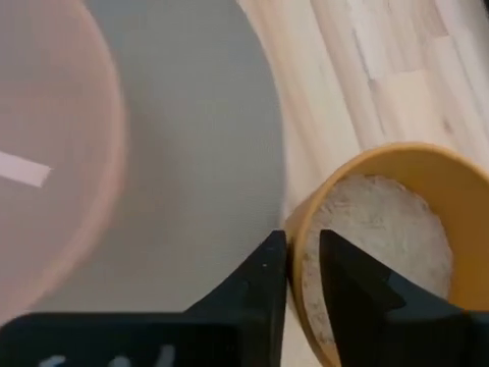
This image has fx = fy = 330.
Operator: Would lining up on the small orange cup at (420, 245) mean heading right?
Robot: yes
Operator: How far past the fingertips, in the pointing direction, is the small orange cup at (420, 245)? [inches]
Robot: roughly 0.6 in
